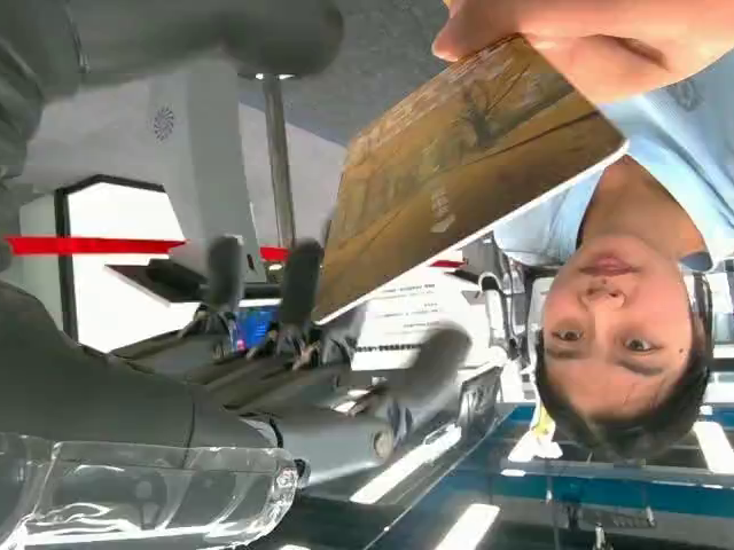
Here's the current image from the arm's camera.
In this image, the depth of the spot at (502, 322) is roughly 199.8 cm.
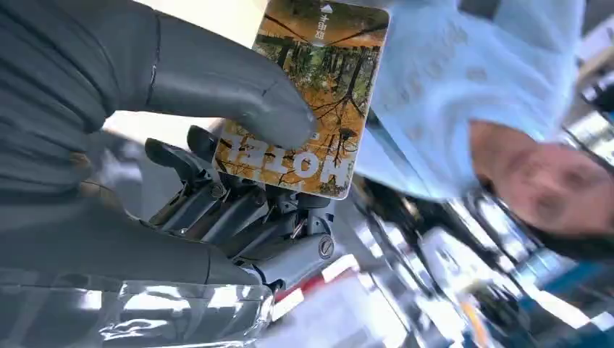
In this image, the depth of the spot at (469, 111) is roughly 67.1 cm.
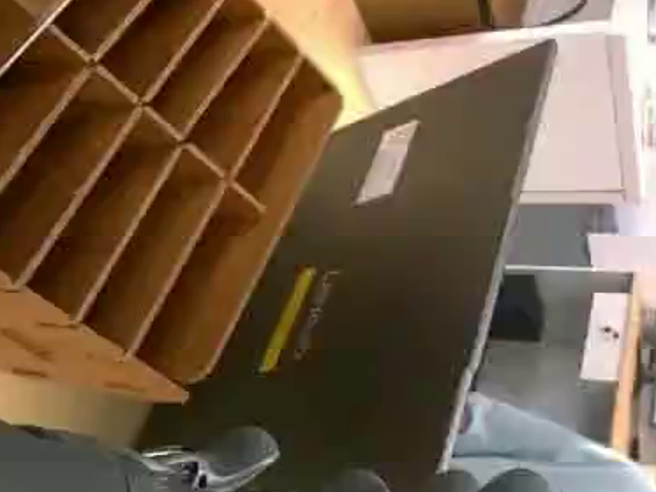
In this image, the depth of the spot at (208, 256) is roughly 36.5 cm.
